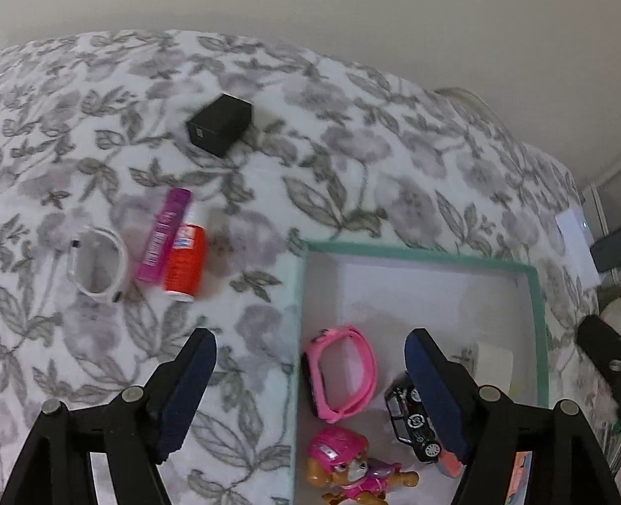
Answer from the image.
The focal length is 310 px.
Query: What is the distance between the pink tube at (163,235) and the black toy car at (411,417), measured point to point, in centimetres? Just the number.
Result: 22.5
Query: If you measured from the camera, would the orange bottle at (183,261) or the spot at (448,191) be closer?
Result: orange bottle at (183,261)
Query: Camera-wise, the teal-rimmed box at (539,309) or the black toy car at (411,417), which is closer?
Result: black toy car
Query: Compared with the white watch at (96,267), is the black box at (219,124) farther from the camera? Answer yes or no.
Result: Yes.
